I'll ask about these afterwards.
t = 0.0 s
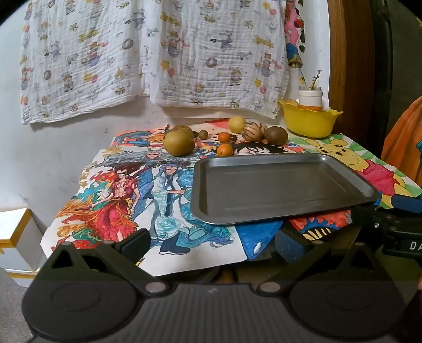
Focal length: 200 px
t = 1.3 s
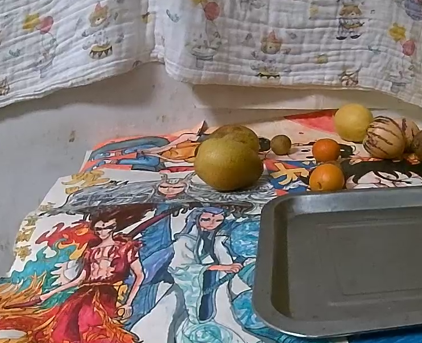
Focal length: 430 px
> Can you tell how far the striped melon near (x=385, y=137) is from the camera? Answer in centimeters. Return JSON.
{"answer_cm": 47.7}
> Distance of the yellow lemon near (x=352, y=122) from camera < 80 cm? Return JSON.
{"answer": true}
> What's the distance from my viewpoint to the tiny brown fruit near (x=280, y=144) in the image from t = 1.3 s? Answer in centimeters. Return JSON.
{"answer_cm": 53.6}
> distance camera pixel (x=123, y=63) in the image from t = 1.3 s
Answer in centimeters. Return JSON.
{"answer_cm": 58.6}
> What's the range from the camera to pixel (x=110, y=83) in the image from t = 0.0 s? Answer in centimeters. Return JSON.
{"answer_cm": 47.6}
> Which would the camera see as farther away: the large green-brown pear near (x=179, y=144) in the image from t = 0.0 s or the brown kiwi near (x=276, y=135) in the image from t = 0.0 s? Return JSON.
{"answer": "brown kiwi"}
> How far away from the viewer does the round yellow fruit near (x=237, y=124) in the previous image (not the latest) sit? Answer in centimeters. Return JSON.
{"answer_cm": 56.0}
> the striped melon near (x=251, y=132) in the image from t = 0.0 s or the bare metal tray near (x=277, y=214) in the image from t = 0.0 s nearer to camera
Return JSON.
{"answer": "bare metal tray"}
